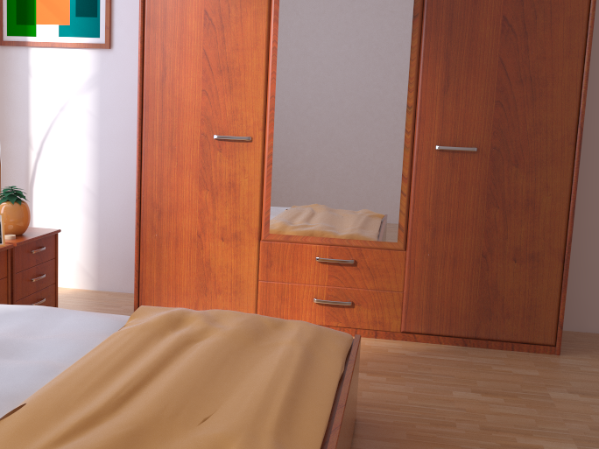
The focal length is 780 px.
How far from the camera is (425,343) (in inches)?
143

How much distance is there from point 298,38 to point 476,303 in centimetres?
145

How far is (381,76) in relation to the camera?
11.5 ft

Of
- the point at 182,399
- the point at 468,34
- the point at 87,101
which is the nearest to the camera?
the point at 182,399

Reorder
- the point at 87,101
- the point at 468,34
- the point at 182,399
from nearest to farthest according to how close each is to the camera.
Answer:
1. the point at 182,399
2. the point at 468,34
3. the point at 87,101

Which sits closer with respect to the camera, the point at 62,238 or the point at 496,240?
the point at 496,240

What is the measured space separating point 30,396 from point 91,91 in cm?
265

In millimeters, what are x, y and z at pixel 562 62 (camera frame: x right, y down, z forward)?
(1127, -695, 3392)

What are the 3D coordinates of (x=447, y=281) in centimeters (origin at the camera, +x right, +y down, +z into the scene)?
(68, 26, 358)

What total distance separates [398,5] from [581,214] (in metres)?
1.40

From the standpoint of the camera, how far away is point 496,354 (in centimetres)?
352

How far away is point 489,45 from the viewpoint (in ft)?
11.2

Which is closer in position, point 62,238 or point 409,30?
point 409,30

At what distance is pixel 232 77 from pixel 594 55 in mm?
1742

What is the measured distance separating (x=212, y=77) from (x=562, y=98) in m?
1.56

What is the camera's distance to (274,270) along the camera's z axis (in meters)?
3.69

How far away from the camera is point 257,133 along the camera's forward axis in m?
3.61

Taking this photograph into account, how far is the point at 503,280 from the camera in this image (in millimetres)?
3547

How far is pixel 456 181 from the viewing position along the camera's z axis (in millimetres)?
3517

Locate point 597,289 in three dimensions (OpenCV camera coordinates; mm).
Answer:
(1486, 324, 3947)

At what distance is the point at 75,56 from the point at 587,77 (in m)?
2.57

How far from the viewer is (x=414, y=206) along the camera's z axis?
3557mm

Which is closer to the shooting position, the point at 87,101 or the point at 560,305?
the point at 560,305
